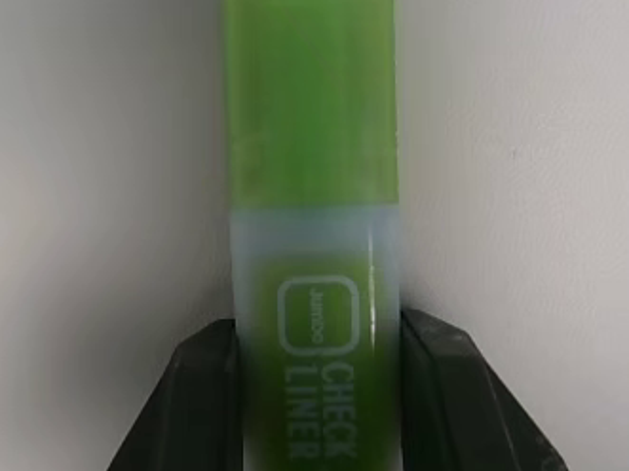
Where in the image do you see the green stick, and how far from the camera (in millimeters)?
[312,234], 105 millimeters

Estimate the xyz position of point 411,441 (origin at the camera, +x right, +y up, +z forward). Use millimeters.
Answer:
(14, -29, 103)

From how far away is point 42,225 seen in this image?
115mm

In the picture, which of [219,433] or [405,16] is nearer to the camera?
[219,433]

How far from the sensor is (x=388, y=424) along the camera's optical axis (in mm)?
108

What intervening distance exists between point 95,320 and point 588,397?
0.250 feet

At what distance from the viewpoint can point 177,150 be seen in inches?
4.52

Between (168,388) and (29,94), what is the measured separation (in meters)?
0.053

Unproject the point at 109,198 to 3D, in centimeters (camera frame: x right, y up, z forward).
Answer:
(-3.2, 0.6, 11.5)

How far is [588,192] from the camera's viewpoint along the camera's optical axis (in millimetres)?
112

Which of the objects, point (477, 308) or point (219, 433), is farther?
point (477, 308)

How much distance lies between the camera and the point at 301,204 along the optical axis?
105 millimetres

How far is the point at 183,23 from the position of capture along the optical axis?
0.374 ft

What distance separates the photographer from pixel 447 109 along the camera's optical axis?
11.3cm

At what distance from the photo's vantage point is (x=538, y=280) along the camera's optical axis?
0.370 feet

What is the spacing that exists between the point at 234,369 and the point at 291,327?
0.010m
